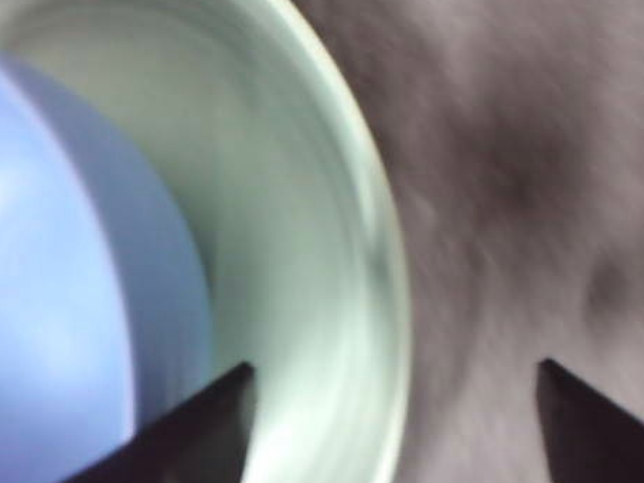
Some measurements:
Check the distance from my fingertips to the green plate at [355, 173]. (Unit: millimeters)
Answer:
49 millimeters.
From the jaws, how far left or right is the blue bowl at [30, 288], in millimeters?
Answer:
Left 98 millimeters.
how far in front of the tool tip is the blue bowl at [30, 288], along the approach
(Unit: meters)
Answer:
0.051 meters.
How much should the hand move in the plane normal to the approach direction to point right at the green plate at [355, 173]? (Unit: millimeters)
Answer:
Left 9 millimeters / up 31 millimeters.
